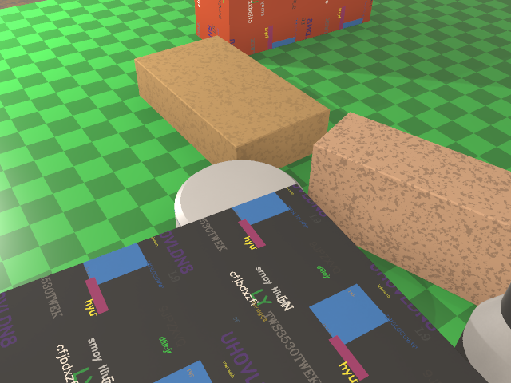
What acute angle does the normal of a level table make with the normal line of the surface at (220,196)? 0 deg
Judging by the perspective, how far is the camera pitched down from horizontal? 41 deg
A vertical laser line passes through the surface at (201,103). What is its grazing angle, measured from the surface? 90 deg
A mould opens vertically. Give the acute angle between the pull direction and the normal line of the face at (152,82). 90 deg
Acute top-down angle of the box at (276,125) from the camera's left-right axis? 54 deg
